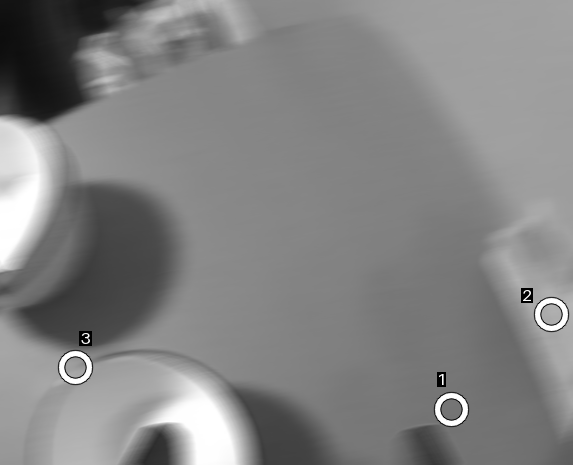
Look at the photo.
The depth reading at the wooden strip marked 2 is 22.9 centimetres.
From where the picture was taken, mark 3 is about 25.6 centimetres away.
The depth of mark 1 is 24.4 centimetres.
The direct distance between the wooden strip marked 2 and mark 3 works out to 27.5 centimetres.
